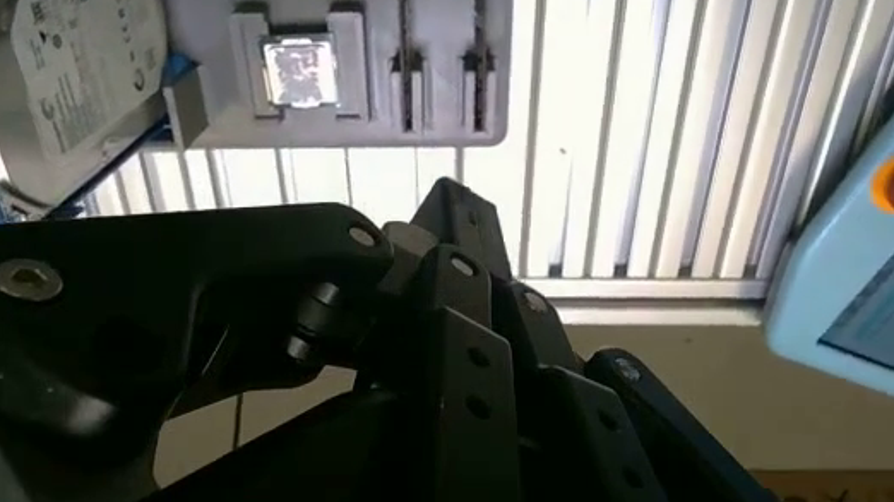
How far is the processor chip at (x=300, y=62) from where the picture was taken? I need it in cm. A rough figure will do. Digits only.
33
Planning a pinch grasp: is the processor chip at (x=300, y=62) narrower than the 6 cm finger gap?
Yes.
